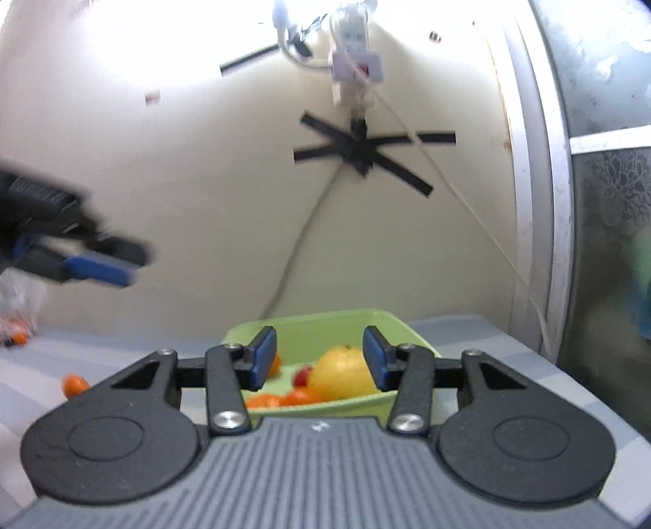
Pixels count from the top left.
[request] What's the depth of the point at (387, 11) in this frame in centimetres?
[reply] 36.6 centimetres
[request] How far is the point at (554, 307) from me, looking through this camera in centimetres?
[reply] 36.7 centimetres
[request] the camera and the point at (428, 214) less than 20 centimetres apart?
[reply] no
